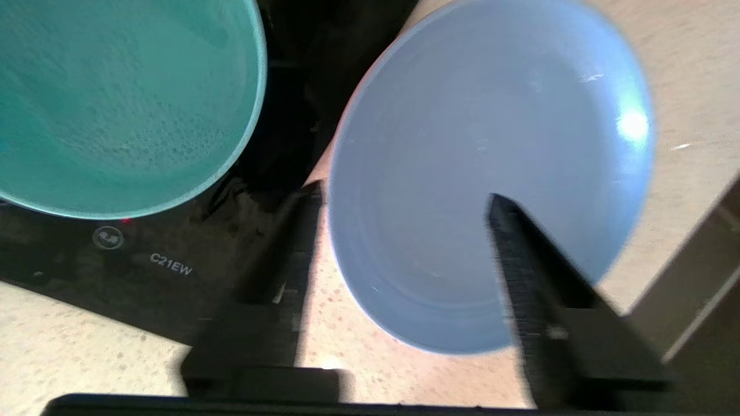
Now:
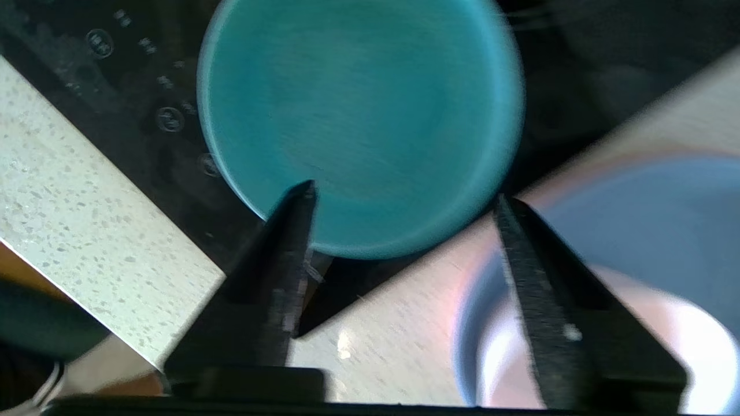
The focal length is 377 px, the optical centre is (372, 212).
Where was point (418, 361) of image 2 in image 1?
[332, 325]
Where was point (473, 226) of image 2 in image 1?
[315, 166]
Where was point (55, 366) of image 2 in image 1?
out of view
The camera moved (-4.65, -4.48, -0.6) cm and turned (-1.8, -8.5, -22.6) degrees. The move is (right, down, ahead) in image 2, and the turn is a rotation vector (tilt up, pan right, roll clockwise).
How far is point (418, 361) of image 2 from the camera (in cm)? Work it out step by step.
In image 1: (332, 325)
Lens distortion: small
Without the rotation = (332, 325) rotated by (1.8, 8.5, 22.6) degrees = (350, 298)
Parallax in x = 350 − 418 = -68 px
Pixels from centre = 350 − 372 = -22 px
Depth = (focal length × move right − pixels from centre × move ahead) / parallax = (377 × (-4.65) − (-22) × (-0.6)) / (-68) = (-1753.05 − 13.2) / (-68) = -1766.25 / (-68) = 26.0 cm
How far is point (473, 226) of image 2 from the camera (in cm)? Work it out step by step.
In image 1: (315, 166)
Lens distortion: small
Without the rotation = (315, 166) rotated by (1.8, 8.5, 22.6) degrees = (394, 147)
Parallax in x = 394 − 473 = -79 px
Pixels from centre = 394 − 372 = 22 px
Depth = (focal length × move right − pixels from centre × move ahead) / parallax = (377 × (-4.65) − 22 × (-0.6)) / (-79) = (-1753.05 − (-13.2)) / (-79) = -1739.85 / (-79) = 22.0 cm
